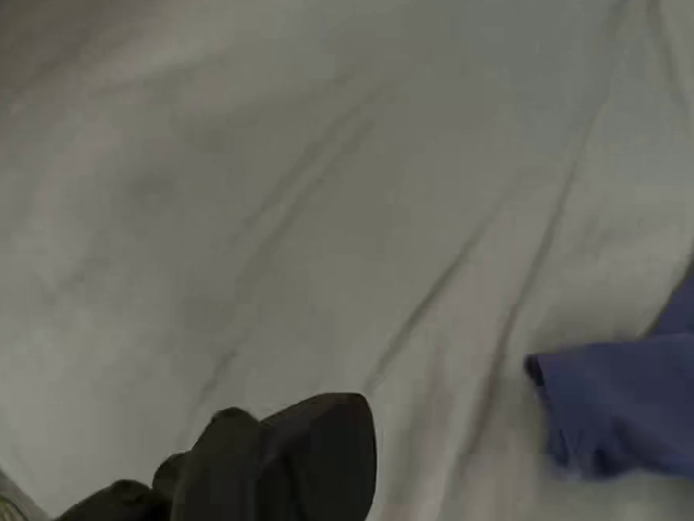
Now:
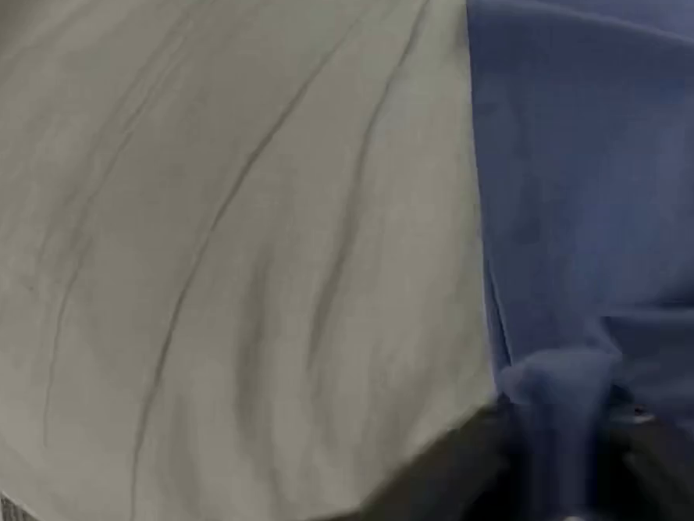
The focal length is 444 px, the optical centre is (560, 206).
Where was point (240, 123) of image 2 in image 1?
[394, 280]
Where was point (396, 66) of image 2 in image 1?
[535, 258]
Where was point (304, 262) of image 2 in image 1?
[451, 422]
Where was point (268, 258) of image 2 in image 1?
[420, 413]
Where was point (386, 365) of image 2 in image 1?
[506, 508]
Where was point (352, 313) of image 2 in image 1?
[486, 467]
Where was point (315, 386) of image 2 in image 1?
[450, 516]
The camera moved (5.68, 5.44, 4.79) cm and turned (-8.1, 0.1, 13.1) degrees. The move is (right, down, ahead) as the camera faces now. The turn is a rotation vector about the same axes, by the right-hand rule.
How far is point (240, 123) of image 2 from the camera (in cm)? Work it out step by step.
In image 1: (394, 280)
Lens distortion: too large to triangulate
Estimated depth ≈ 14.1 cm
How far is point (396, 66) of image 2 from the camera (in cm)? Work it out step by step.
In image 1: (535, 258)
Lens distortion: too large to triangulate
Estimated depth ≈ 16.8 cm
